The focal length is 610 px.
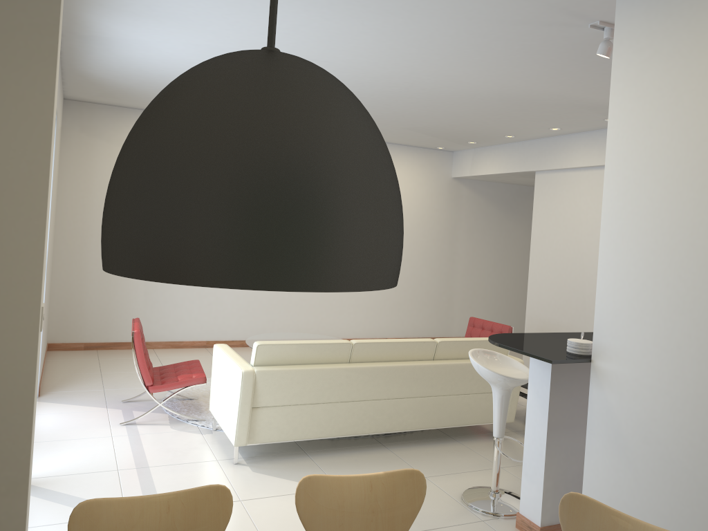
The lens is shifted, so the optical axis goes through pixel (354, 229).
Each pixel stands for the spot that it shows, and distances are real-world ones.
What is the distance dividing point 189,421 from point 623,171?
414 cm

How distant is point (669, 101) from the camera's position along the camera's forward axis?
113 inches

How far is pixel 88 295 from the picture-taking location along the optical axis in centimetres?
791

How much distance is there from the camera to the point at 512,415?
5506 mm

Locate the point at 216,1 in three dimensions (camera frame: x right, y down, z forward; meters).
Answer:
(-0.87, -1.45, 3.90)

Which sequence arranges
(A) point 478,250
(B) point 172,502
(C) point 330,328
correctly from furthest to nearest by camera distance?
(A) point 478,250
(C) point 330,328
(B) point 172,502

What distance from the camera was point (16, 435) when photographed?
2447 mm

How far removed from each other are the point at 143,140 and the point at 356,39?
3688 mm

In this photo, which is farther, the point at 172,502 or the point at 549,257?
the point at 549,257

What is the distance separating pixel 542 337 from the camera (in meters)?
3.81

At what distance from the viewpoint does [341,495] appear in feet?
7.51

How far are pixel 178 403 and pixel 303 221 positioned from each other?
5427mm

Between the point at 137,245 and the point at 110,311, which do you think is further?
the point at 110,311

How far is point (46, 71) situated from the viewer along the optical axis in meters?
2.45

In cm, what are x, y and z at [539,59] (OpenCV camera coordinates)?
(142, -130, 469)

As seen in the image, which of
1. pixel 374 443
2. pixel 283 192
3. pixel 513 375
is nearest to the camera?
pixel 283 192

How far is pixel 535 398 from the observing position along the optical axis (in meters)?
3.78

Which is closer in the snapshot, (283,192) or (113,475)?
(283,192)

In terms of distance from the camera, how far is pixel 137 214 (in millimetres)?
1006

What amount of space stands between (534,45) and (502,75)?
86 cm

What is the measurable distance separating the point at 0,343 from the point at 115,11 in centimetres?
268

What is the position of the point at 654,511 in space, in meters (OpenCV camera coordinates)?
(1.38, 1.30, 2.82)

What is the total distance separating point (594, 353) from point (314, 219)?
265cm
